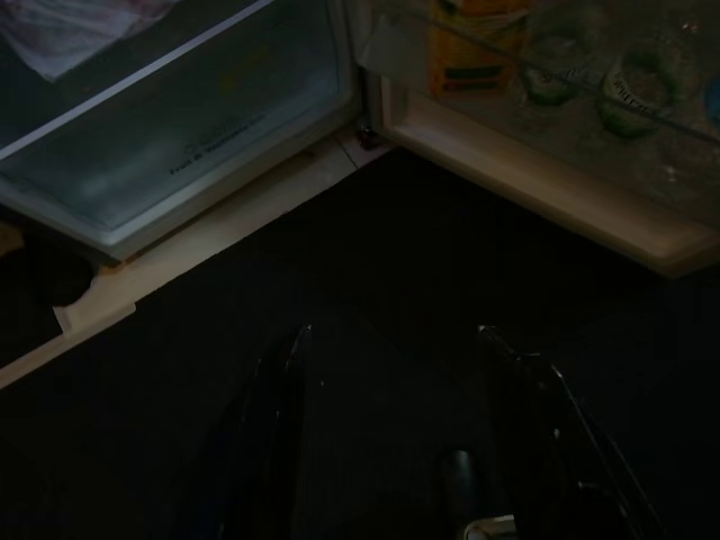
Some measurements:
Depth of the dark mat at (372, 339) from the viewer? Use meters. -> 0.682
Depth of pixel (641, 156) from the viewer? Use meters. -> 0.367
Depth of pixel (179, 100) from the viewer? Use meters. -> 0.558
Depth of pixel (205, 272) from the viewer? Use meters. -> 0.717
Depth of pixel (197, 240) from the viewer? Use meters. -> 0.731
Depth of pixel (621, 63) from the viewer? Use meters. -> 0.319
